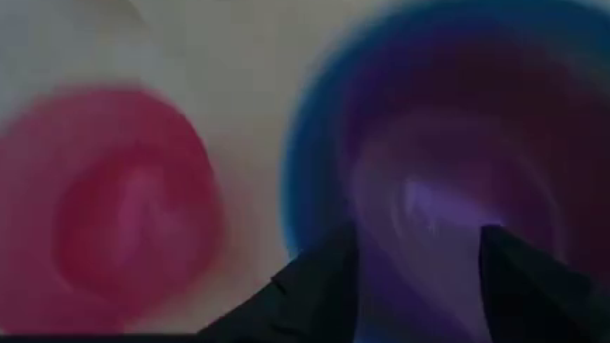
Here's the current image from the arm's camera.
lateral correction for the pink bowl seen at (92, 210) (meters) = left: 0.159
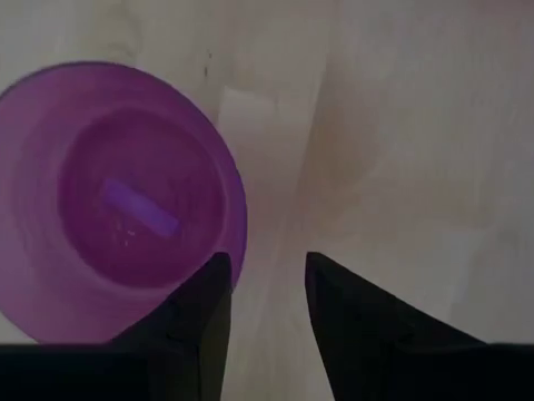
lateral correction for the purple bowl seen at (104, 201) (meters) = left: 0.079
